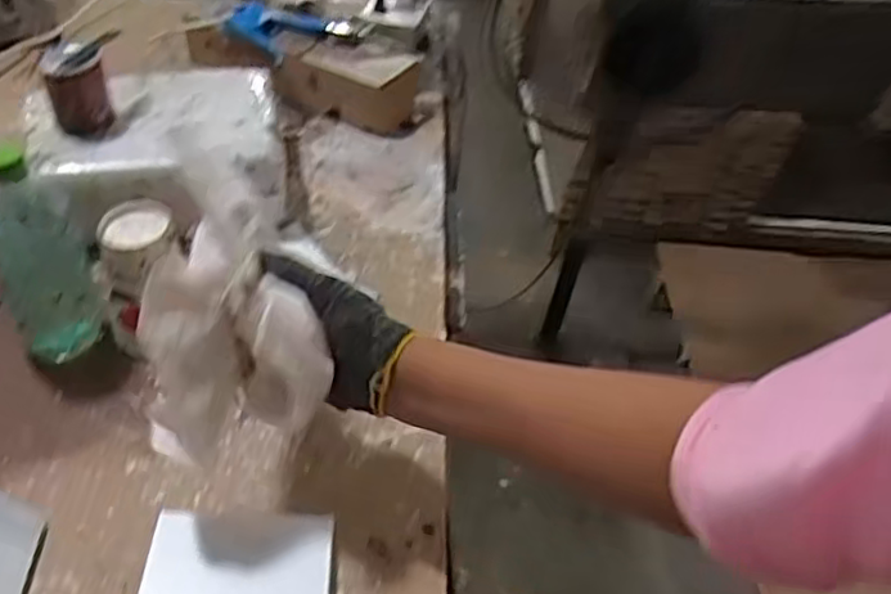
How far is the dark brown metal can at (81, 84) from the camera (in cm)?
85.0
